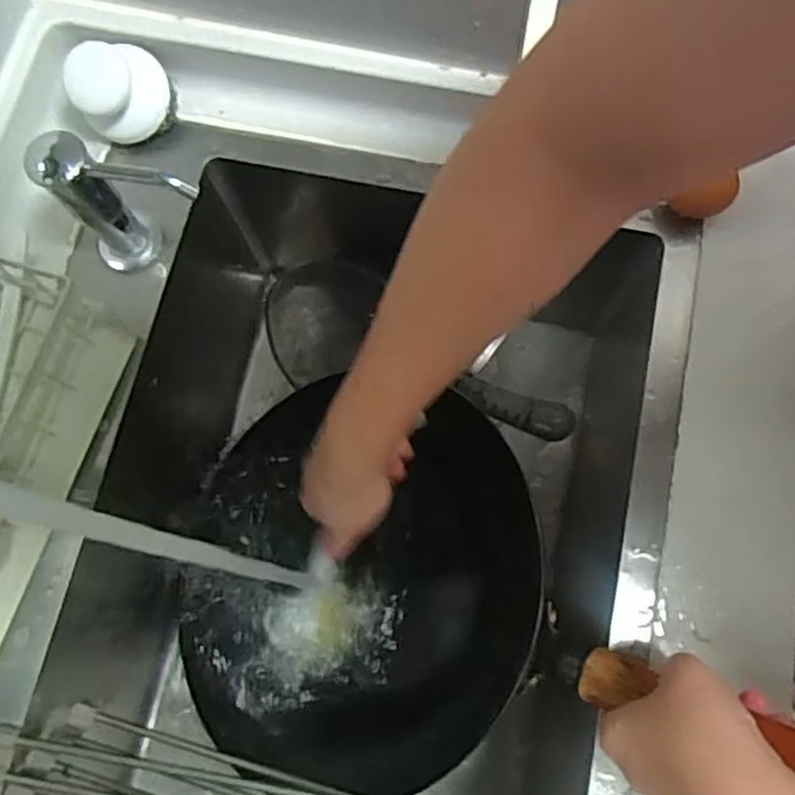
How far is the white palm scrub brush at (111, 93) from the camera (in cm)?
51.5
